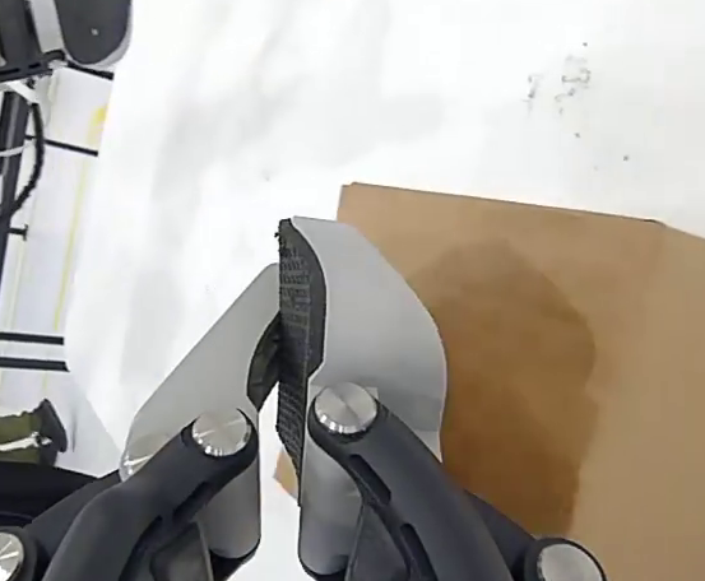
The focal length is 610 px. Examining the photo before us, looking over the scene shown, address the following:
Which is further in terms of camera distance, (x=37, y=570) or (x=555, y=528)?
(x=555, y=528)

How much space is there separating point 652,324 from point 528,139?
0.380 ft

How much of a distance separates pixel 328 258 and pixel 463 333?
36 millimetres

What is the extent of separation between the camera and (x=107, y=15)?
228 mm

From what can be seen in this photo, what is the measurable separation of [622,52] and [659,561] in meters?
0.140

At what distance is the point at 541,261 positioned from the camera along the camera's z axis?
119mm

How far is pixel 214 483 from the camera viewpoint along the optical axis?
0.083 metres

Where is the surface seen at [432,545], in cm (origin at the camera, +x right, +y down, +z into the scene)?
(0.9, 3.0, 7.3)

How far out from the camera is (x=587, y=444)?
10.9 centimetres

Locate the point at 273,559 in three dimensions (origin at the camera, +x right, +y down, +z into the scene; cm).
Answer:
(-4.1, 13.1, 30.2)

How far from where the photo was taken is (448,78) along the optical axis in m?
0.243

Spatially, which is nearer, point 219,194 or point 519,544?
point 519,544

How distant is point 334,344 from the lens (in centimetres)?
10.2

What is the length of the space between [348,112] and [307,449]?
235 millimetres

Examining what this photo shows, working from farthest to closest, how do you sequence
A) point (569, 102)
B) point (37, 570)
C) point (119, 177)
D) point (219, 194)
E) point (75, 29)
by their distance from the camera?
point (119, 177)
point (219, 194)
point (75, 29)
point (569, 102)
point (37, 570)

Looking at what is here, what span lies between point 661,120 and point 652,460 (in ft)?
0.333

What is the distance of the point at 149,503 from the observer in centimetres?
7.8

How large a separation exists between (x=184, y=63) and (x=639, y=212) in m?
0.423

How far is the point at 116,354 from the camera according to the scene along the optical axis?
532mm

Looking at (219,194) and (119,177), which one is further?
(119,177)

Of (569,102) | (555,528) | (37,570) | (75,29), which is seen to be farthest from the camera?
(75,29)

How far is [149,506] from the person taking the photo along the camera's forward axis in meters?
0.077

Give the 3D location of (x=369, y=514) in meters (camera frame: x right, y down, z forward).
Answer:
(0.001, 0.030, 0.084)
